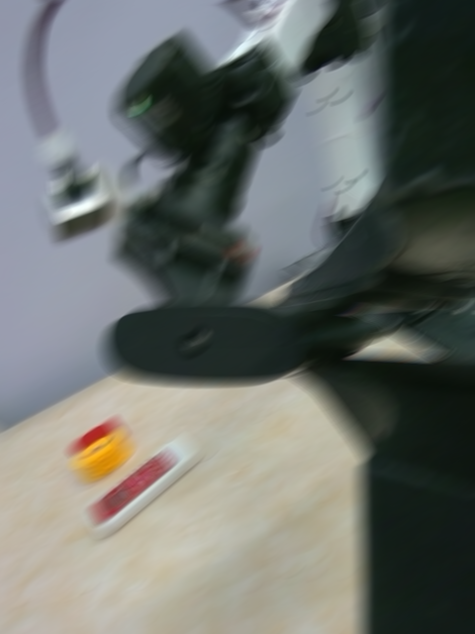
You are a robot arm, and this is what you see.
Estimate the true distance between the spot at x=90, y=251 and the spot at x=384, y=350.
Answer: 57.0 cm.
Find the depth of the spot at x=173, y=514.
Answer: 46.5 cm.
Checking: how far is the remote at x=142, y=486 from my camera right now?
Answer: 50.1 cm.
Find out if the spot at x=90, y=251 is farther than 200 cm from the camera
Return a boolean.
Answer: False
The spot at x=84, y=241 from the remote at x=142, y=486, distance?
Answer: 50.0 cm.
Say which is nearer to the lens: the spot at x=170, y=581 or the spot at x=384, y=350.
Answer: The spot at x=170, y=581.
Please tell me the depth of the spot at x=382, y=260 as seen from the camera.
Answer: 7.1 cm.
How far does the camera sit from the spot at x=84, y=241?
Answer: 81.6 cm.
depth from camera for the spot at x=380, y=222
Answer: 7.2 cm.
